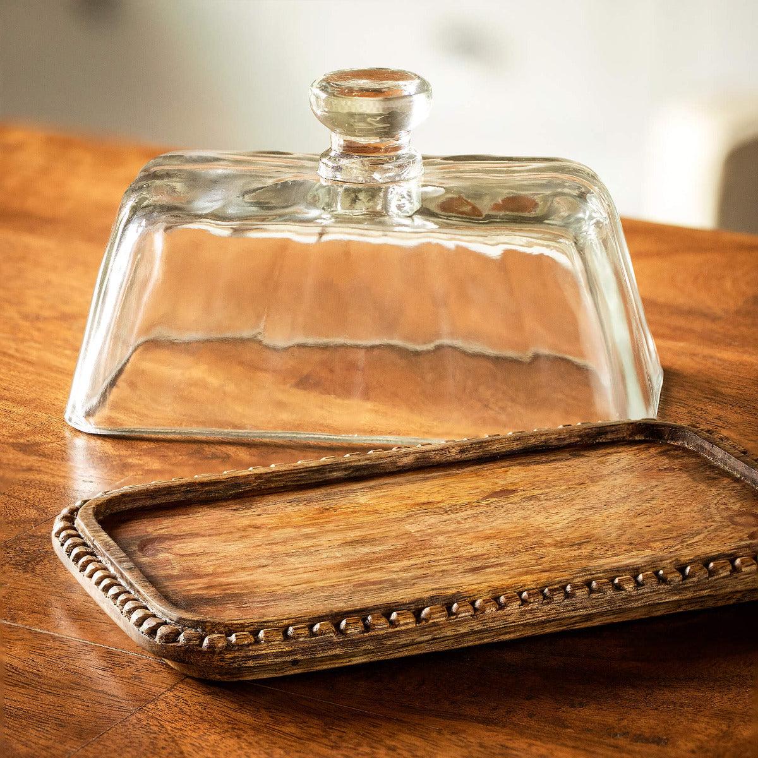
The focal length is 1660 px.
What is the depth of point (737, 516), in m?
0.409
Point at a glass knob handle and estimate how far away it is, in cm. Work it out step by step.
Position in the image: (371, 122)
Endpoints: (366, 182), (374, 68)
Apparent size = sqrt((374 - 366)^2 + (182 - 68)^2) = 114 px
Real size: about 3.3 cm
Distance from the camera = focal length * real size / apparent size = 1660 * 3.3 / 114 = 48.1 cm
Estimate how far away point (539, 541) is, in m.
0.398
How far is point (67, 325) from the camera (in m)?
0.563
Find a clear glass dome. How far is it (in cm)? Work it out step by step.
Position in the image: (361, 292)
Endpoints: (93, 300), (634, 283)
Apparent size = sqrt((634 - 93)^2 + (300 - 283)^2) = 541 px
Real size: about 15.9 cm
Distance from the camera = focal length * real size / apparent size = 1660 * 15.9 / 541 = 48.8 cm
